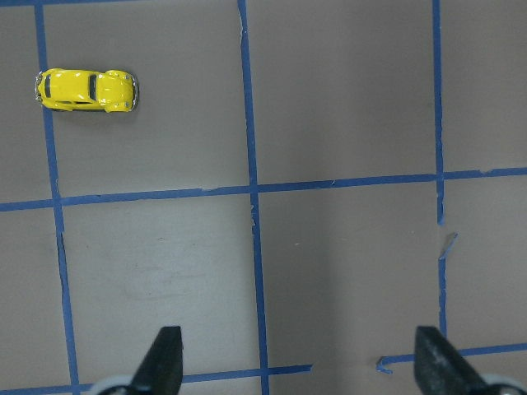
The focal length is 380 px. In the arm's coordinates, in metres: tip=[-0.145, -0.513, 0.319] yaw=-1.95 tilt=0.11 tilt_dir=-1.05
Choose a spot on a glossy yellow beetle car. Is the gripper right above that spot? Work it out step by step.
Glossy yellow beetle car: pixel (62, 90)
Going straight down, the gripper lands at: (260, 238)
Gap right in the picture: about -0.220 m
Gap up in the picture: about 0.179 m
Picture right, in the arm's axes = (cos(yaw), sin(yaw)) = (cos(-1.95), sin(-1.95)) = (-0.370, -0.929)
Picture up, in the arm's axes = (-sin(yaw), cos(yaw)) = (0.929, -0.370)
Move = gap right * picture right + gap up * picture up = -0.220 * (-0.370, -0.929) + 0.179 * (0.929, -0.370) = (0.248, 0.138) m
New position = tip + move = (-0.145, -0.513) + (0.248, 0.138) = (0.103, -0.375) m
Distance to move = sqrt(0.248^2 + 0.138^2) = 0.284 m
Lined up (within 0.02 m)? 0.284 >= 0.02, so no
